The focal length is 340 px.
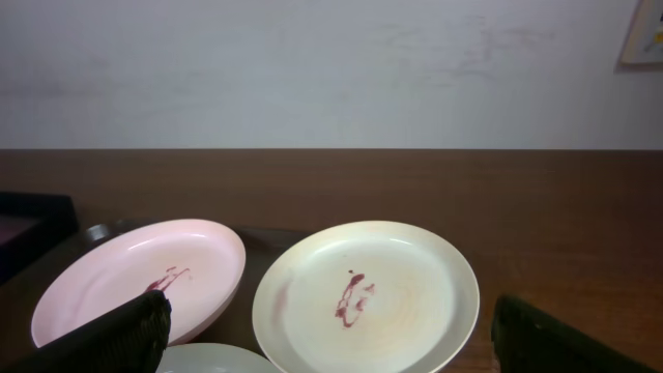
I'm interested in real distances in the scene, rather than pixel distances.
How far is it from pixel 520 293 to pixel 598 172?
32.1 cm

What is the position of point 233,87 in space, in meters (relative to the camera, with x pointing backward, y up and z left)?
(-0.608, 0.177, 0.172)

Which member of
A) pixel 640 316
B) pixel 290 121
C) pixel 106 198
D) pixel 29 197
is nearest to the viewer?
pixel 640 316

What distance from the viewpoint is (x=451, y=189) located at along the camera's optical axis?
484 mm

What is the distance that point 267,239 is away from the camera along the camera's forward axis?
0.40m

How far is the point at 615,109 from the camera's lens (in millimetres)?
535

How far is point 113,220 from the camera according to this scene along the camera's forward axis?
46.4cm

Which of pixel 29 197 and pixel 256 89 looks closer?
pixel 29 197

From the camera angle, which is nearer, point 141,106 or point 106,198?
point 106,198

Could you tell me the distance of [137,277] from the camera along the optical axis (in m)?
0.35

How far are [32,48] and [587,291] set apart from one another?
0.93 m

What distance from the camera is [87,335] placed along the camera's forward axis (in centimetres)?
6.7

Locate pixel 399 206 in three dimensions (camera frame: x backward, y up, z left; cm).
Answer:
(-45.4, -2.9, -9.5)

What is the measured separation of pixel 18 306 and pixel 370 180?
437 mm

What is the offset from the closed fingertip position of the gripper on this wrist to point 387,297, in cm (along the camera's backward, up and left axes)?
(-19.8, -6.3, -5.2)

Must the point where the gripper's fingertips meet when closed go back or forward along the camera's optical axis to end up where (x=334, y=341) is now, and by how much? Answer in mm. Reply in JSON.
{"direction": "forward", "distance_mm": 167}

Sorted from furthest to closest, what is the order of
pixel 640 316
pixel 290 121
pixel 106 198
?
pixel 290 121 > pixel 106 198 > pixel 640 316

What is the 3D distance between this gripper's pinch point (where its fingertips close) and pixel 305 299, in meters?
0.22

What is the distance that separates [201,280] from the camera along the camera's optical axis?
0.34 m

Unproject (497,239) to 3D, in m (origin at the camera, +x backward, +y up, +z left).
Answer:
(-0.380, -0.062, -0.192)

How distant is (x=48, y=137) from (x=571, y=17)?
994 mm

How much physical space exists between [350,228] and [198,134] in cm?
43.6

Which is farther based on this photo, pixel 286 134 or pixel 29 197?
pixel 286 134

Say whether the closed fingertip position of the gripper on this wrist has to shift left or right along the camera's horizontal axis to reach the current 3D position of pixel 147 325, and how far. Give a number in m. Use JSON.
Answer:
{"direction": "left", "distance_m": 0.046}

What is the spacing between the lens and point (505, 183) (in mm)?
490

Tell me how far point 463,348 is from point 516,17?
1.561 ft

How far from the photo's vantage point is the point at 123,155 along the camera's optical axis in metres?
0.68
